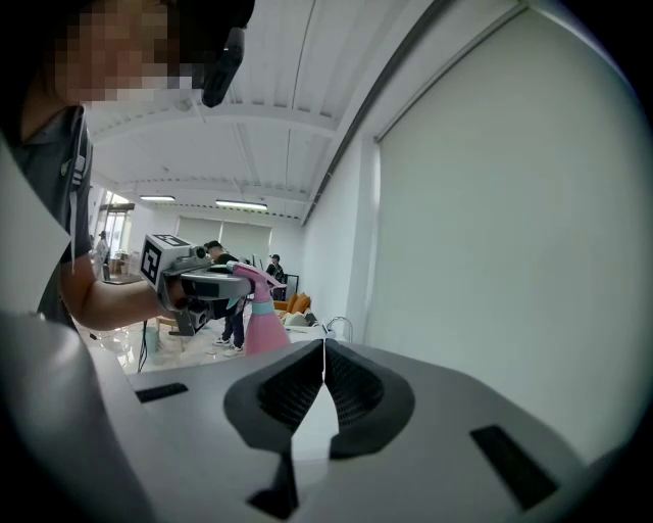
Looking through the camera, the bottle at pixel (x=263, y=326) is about 21.4 cm away.
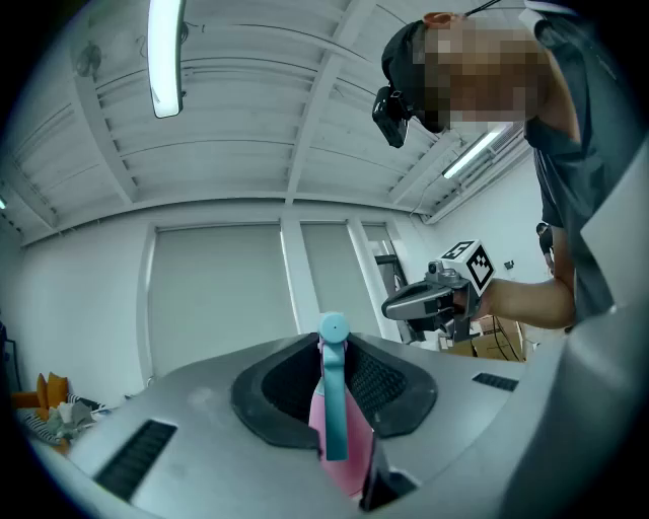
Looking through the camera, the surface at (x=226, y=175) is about 127.8 cm away.
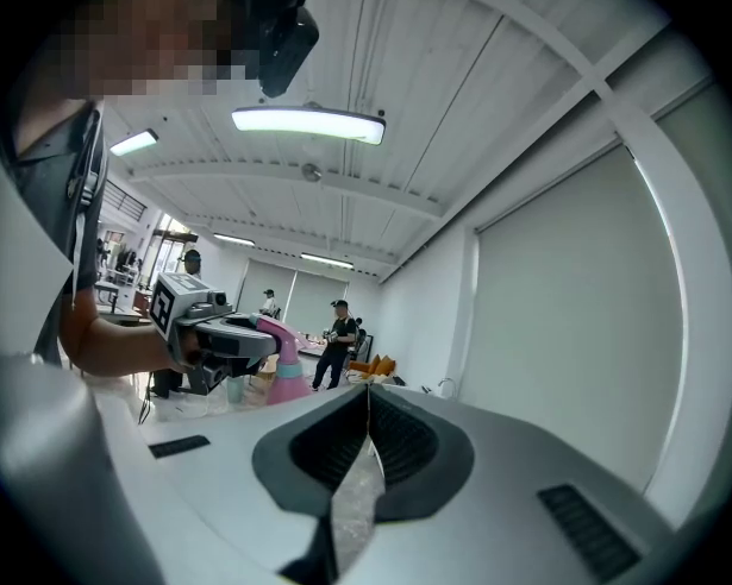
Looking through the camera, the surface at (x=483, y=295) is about 141.9 cm away.
